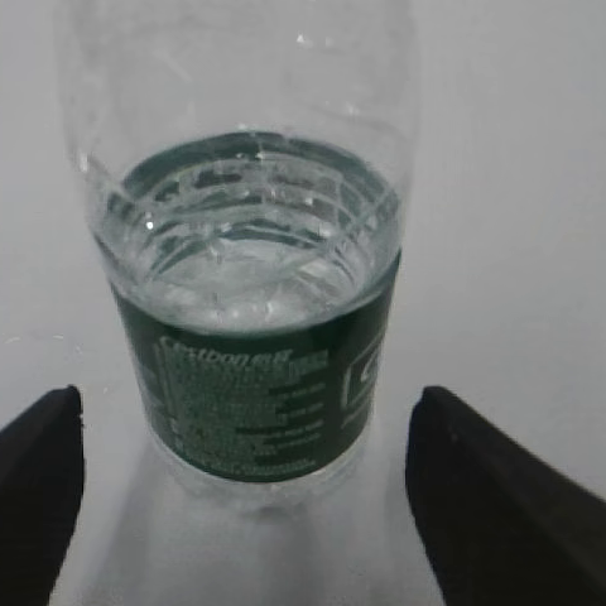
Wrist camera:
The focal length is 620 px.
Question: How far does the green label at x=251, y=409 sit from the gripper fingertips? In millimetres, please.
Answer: 5 mm

